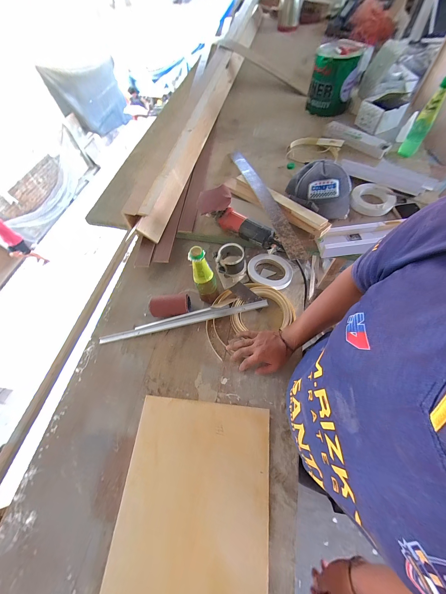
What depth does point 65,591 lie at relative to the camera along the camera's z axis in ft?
1.346

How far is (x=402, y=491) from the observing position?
0.182 meters

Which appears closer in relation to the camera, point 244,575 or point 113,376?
point 244,575

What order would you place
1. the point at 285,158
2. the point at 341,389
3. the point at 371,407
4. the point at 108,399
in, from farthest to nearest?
the point at 285,158, the point at 108,399, the point at 341,389, the point at 371,407

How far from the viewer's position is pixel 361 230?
650mm

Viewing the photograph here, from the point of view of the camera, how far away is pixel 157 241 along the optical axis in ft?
2.372

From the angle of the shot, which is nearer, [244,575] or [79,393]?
[244,575]

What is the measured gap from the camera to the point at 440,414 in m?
0.157

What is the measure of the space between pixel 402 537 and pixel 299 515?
3.858 feet

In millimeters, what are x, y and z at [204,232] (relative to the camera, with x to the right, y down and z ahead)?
(-64, -219, 751)

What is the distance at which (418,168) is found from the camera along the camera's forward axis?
79.5 centimetres

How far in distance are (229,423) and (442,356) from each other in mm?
443

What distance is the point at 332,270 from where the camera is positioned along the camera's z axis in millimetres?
1103

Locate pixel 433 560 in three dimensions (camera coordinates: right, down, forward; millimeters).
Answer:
(154, 193, 163)

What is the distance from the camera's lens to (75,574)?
1.380ft

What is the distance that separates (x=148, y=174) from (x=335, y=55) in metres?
0.856

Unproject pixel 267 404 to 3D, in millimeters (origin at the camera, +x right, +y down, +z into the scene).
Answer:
(106, 257, 527)

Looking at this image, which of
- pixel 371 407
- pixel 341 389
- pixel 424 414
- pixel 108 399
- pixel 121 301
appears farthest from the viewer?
pixel 121 301

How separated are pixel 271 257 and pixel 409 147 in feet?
2.148

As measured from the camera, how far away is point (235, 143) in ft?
3.176

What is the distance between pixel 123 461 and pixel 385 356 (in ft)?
1.872

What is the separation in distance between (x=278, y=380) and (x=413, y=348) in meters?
0.399

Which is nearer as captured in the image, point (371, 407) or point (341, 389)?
point (371, 407)
